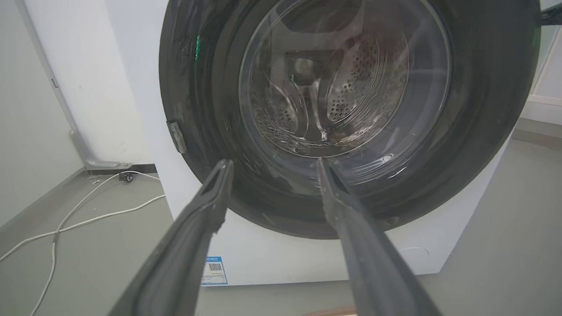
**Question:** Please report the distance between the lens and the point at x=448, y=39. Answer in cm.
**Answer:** I'd estimate 27.1 centimeters.

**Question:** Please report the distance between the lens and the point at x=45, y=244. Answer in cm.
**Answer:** I'd estimate 68.7 centimeters.

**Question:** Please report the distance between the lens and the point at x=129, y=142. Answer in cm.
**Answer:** I'd estimate 97.8 centimeters.

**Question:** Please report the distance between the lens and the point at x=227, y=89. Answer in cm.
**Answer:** I'd estimate 30.3 centimeters.

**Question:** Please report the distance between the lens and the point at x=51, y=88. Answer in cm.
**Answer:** I'd estimate 83.4 centimeters.

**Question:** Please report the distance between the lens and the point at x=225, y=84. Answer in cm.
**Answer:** I'd estimate 29.9 centimeters.

